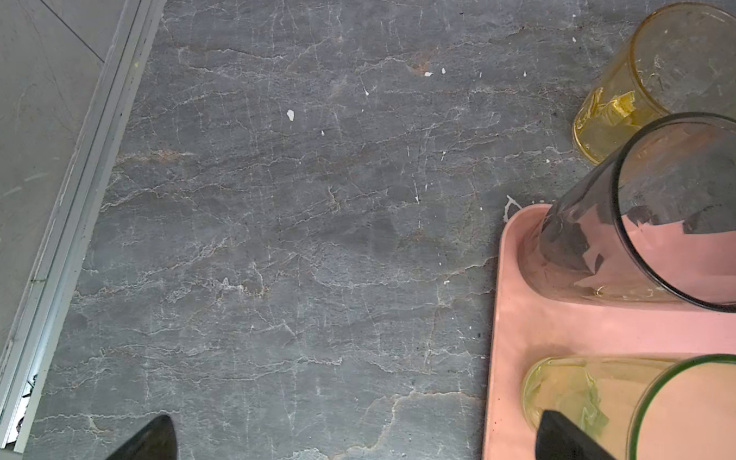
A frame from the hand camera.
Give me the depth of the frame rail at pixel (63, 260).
Roughly 33.0cm
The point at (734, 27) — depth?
Roughly 24.3cm
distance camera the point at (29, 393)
Roughly 29.4cm
